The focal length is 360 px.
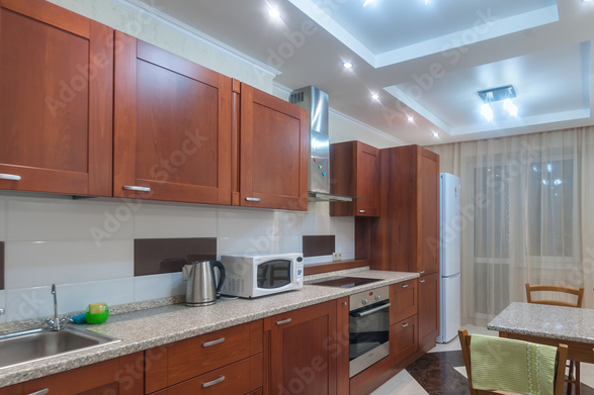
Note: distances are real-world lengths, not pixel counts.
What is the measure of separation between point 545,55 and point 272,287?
9.18ft

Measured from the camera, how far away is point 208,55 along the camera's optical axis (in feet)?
9.14

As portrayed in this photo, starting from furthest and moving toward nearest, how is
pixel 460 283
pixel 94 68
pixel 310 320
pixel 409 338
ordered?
1. pixel 460 283
2. pixel 409 338
3. pixel 310 320
4. pixel 94 68

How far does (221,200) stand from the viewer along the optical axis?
7.60 ft

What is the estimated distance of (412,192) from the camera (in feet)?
12.2

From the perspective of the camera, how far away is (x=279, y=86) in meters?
3.41

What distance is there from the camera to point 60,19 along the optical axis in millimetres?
1857

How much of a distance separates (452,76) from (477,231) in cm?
245

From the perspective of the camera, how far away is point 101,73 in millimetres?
1946

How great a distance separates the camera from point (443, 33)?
100 inches

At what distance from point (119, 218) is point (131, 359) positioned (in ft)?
2.99

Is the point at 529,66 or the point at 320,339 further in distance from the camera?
the point at 529,66

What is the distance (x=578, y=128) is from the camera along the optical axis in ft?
12.9

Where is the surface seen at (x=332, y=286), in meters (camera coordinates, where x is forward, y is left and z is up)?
(2.94, -0.33, -0.75)

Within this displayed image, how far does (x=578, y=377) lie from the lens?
1.92 m

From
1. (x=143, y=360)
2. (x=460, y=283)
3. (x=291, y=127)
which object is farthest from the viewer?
(x=460, y=283)

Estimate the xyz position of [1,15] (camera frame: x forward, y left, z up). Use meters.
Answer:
(1.71, 1.07, 0.68)

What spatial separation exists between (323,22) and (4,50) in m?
1.56

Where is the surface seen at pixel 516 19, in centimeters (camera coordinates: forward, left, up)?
(221, -145, 116)

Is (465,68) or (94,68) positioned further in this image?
(465,68)

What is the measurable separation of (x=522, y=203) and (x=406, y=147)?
1.94 metres

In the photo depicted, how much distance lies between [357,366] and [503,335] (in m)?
1.24

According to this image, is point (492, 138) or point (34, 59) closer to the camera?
point (34, 59)
